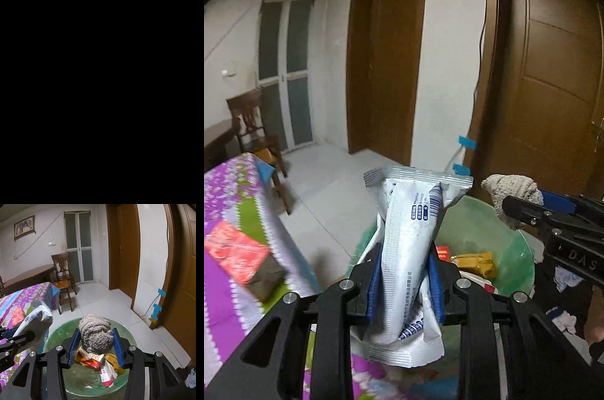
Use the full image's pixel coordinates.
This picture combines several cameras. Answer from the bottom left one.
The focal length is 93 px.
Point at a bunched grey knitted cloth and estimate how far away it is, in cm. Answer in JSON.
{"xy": [96, 335], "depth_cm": 10.0}
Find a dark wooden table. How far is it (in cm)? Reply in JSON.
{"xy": [29, 277], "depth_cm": 93.3}
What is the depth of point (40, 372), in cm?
5.7
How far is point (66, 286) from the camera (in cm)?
131.5
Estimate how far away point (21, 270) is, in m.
1.645
